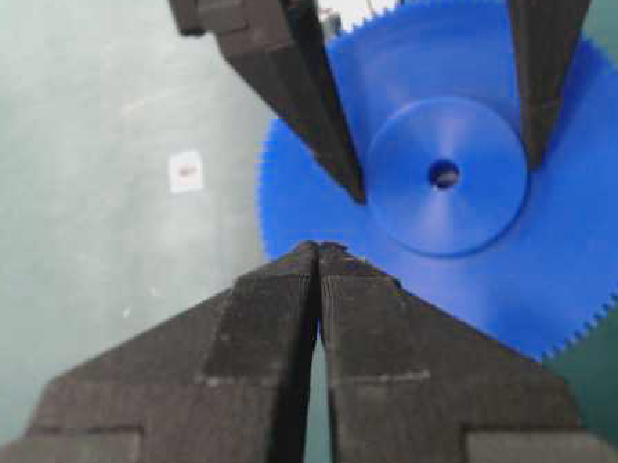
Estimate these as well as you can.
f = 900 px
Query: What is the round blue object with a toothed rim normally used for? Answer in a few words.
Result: Transmitting rotation between machine parts
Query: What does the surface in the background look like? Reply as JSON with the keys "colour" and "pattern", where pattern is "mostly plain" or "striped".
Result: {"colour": "greyish green", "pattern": "mostly plain"}
Query: Distance of pixel (232, 98) relative to the gear at (578, 257)? Answer in a sentence.
Result: The 3D distance between the gear at (578, 257) and pixel (232, 98) comes to 30.8 centimetres.
Query: Need depth of the gear at (578, 257) from the camera. Answer in a sentence.
Result: The distance between the lens and the gear at (578, 257) is 24.9 centimetres.
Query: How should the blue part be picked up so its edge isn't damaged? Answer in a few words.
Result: Grip it by the raised hub
